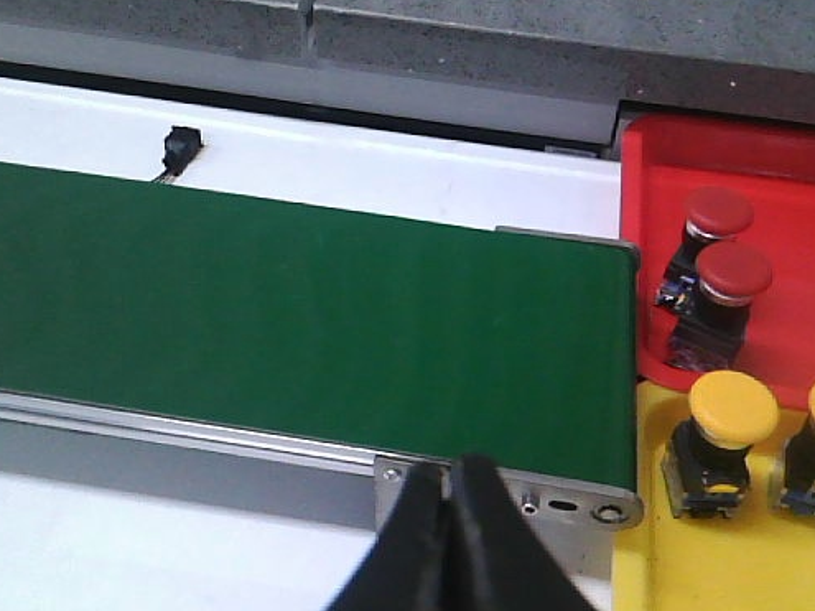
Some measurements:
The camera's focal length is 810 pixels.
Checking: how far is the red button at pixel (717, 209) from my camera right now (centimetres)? The distance from the camera to the red button at pixel (717, 209) is 45.2 centimetres.
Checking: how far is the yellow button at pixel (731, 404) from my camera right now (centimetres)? The distance from the camera to the yellow button at pixel (731, 404) is 36.0 centimetres.
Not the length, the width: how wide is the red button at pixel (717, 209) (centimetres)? The estimated width of the red button at pixel (717, 209) is 3.5 centimetres.
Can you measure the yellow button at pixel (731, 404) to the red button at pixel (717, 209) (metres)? The 3D distance between the yellow button at pixel (731, 404) and the red button at pixel (717, 209) comes to 0.135 metres.
